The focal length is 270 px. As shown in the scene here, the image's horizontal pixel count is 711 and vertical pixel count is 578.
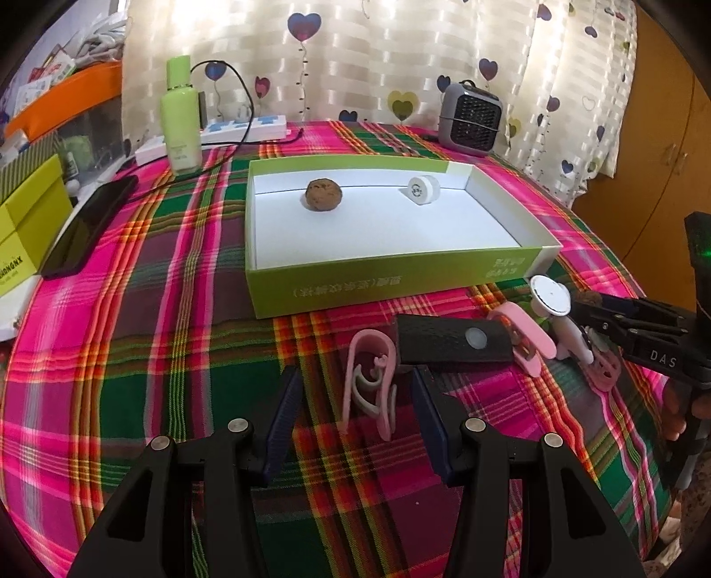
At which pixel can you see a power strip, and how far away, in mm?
(242, 129), 319 mm

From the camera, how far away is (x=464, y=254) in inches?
5.95

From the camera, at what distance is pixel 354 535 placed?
82 millimetres

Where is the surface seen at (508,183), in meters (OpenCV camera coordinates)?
(0.241, -0.188, 0.354)

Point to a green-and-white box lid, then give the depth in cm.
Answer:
(338,289), 14.3 cm

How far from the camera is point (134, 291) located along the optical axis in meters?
0.14

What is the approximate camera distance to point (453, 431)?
72 millimetres

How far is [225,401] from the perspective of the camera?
0.370 feet

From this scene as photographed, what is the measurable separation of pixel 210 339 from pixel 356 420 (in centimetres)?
8.7

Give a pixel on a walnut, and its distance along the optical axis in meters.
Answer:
(325, 194), 0.203 meters

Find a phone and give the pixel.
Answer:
(89, 225)

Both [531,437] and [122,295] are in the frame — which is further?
[122,295]

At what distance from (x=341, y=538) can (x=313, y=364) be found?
84 millimetres

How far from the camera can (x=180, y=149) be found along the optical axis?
23.3 cm

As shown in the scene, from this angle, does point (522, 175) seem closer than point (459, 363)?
No

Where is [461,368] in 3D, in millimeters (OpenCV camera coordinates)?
(52, 32, 124)

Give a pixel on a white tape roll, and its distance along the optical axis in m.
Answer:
[423,190], 0.230 m

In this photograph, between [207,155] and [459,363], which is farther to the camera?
[207,155]

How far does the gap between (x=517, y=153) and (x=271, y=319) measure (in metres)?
0.82

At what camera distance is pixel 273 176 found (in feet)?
0.71

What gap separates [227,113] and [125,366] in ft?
1.76

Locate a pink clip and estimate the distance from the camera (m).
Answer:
[371,378], 0.123 m

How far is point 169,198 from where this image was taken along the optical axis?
0.725 feet
